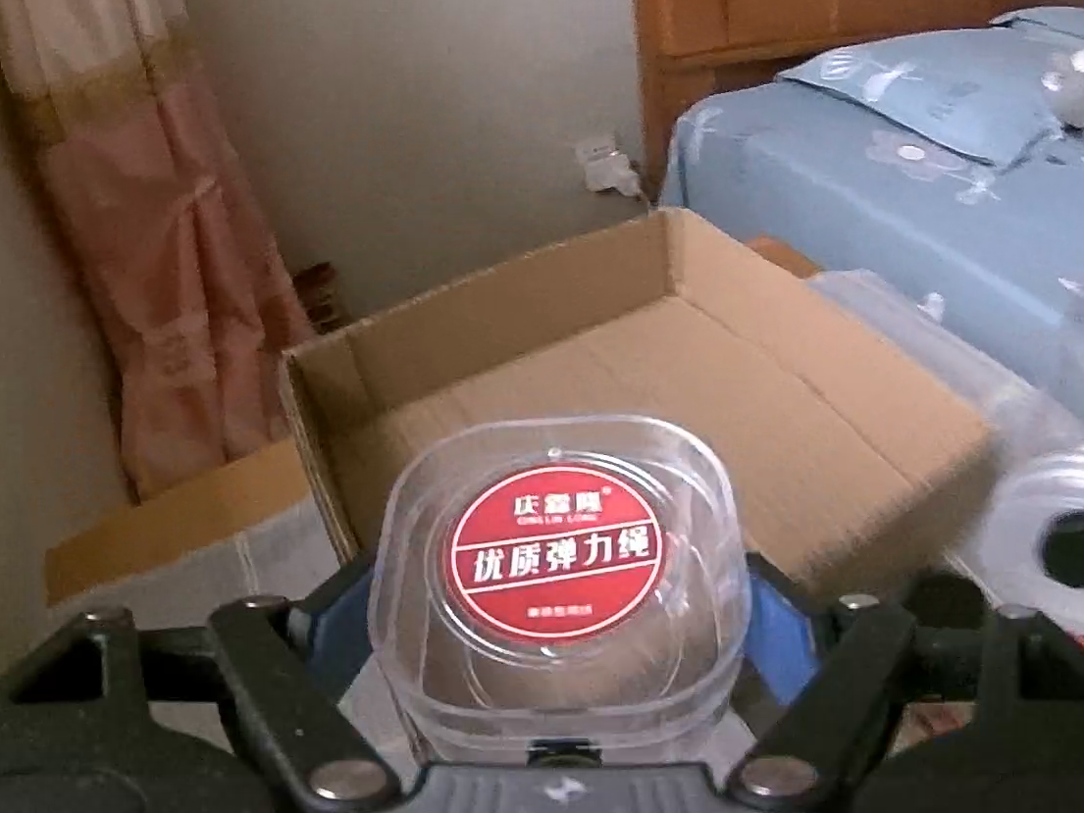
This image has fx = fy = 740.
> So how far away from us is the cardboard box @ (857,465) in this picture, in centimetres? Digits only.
33.4
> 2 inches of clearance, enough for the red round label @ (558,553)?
Yes.
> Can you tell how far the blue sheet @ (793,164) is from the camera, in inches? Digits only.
35.6
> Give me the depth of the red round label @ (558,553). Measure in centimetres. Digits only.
13.1
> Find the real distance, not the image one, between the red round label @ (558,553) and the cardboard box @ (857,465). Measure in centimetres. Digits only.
24.8
